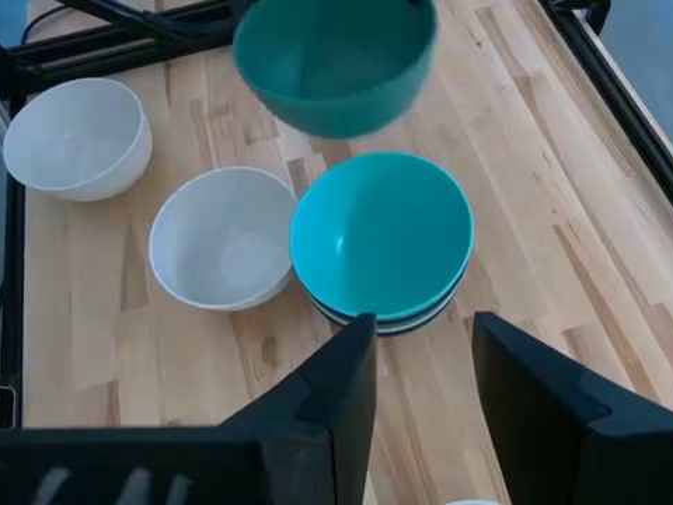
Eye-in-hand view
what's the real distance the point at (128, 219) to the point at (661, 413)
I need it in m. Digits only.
0.592
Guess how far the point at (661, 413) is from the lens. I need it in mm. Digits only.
58
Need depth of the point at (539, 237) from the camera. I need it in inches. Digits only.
19.3
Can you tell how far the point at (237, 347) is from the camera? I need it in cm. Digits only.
48.9
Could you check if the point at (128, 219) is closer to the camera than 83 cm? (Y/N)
Y
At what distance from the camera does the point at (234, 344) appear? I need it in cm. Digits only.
49.0
